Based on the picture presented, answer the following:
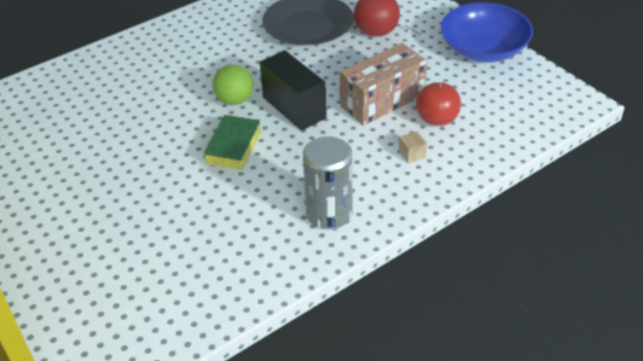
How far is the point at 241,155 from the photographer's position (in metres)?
1.251

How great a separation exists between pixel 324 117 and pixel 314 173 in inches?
10.14

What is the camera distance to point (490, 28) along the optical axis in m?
1.496

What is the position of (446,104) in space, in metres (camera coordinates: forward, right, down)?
(1.279, 0.190, -0.116)

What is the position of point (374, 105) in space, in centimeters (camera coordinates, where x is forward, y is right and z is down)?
(131.6, 8.2, -11.7)

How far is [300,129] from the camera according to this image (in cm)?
132.5

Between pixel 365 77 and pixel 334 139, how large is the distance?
0.691 ft

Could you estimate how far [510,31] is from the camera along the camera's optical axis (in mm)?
1478

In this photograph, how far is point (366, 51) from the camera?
57.99 inches

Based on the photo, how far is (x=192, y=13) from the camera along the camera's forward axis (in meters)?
1.572

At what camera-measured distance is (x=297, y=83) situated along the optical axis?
1.290m

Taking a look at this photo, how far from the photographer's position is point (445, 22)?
146.6 centimetres

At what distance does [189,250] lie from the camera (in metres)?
1.154

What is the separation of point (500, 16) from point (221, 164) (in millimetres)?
583

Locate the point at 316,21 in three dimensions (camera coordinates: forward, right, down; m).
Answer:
(1.537, -0.010, -0.291)
